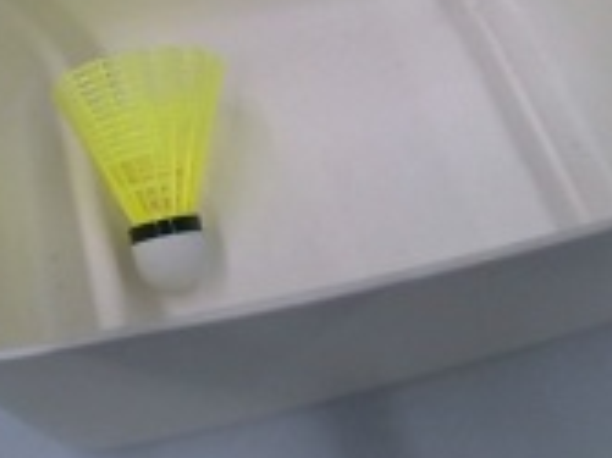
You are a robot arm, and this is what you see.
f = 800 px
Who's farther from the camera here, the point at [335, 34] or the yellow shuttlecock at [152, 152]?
the point at [335, 34]
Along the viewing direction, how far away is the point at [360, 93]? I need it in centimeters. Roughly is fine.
roughly 33cm
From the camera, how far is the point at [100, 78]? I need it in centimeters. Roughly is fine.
roughly 29cm
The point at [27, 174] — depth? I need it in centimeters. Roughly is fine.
roughly 30cm
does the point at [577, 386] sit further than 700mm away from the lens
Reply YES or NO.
NO
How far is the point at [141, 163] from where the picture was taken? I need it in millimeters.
roughly 284mm
